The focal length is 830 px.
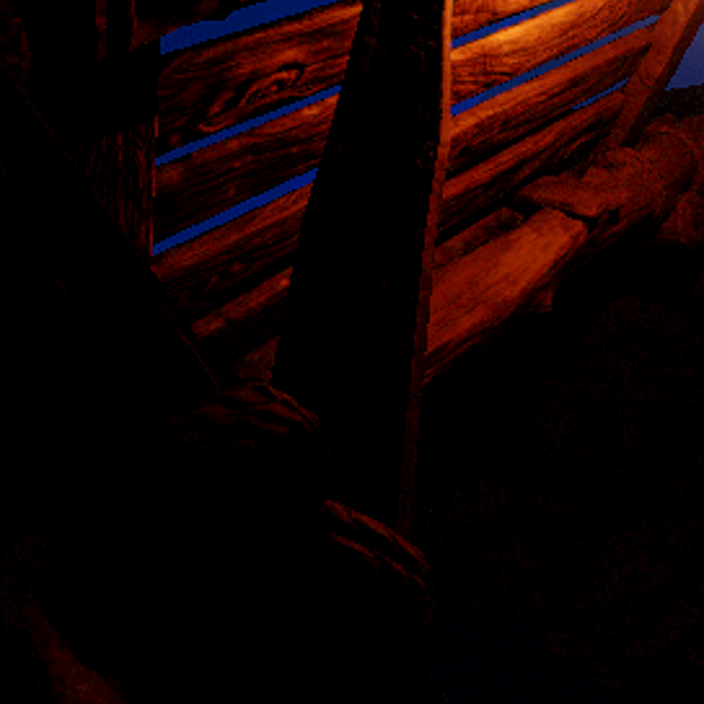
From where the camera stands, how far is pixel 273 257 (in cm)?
331

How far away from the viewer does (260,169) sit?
111 inches

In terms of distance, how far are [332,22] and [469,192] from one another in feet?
6.05

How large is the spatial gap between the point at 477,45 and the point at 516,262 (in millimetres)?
1380

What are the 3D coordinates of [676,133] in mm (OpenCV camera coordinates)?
(2141, -1451, 5227)

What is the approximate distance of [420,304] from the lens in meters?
1.31

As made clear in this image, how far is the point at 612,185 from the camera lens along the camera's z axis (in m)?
4.86

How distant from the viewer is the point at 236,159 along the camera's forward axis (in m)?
2.68

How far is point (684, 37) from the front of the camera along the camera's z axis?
15.0 feet

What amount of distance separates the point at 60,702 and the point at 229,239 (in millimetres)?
1486

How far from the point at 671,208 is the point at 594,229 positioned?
2.87 ft

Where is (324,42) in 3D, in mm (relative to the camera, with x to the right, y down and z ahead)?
(-90, -1012, 2556)

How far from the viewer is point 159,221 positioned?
8.67 feet

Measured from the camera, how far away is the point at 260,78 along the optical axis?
247 cm

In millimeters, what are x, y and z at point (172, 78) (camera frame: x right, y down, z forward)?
(-504, -768, 2218)

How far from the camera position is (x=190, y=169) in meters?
2.56
